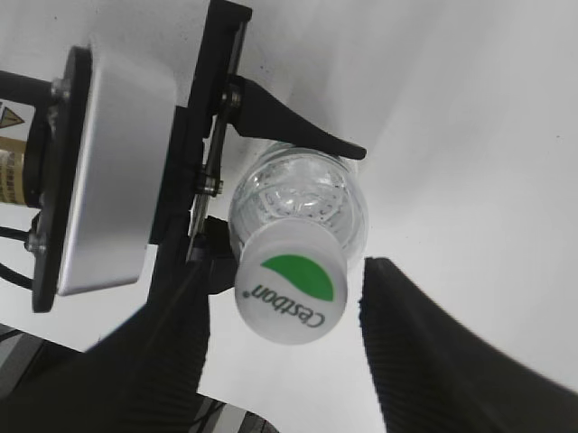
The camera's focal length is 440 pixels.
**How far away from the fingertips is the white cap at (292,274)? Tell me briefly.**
The white cap at (292,274) is located 0.3 in from the end effector's fingertips.

